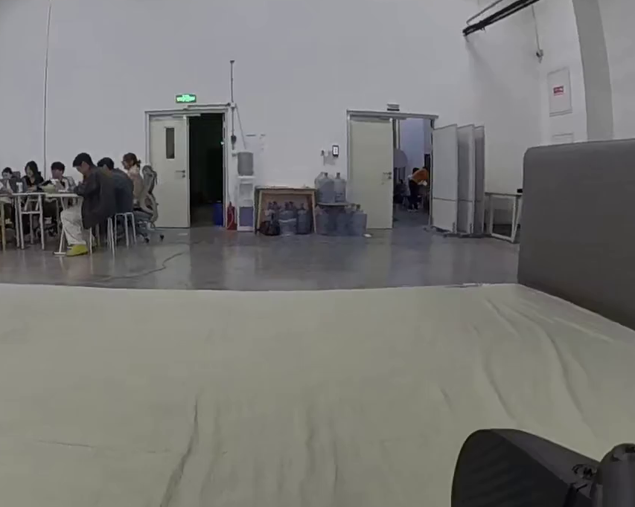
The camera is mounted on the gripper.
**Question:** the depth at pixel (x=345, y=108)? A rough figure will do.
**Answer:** About 285 in

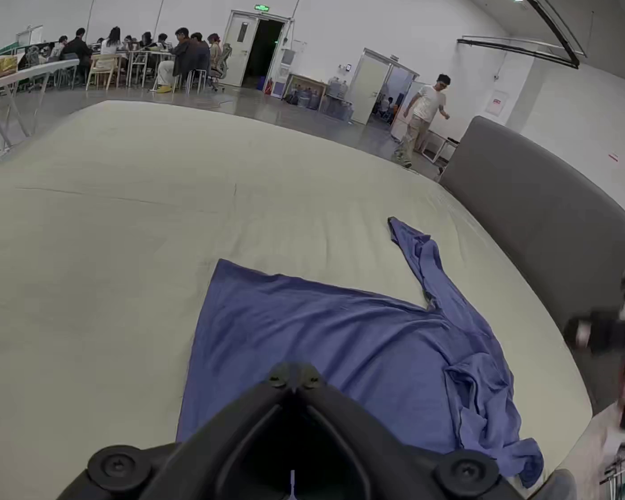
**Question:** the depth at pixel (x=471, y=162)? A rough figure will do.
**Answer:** About 46 in

